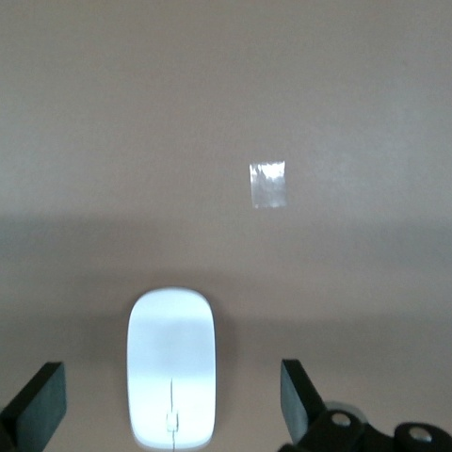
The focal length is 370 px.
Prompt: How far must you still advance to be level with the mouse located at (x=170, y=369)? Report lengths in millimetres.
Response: 75

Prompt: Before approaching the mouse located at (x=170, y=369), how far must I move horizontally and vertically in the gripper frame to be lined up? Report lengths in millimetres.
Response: 8 to the left, 37 down

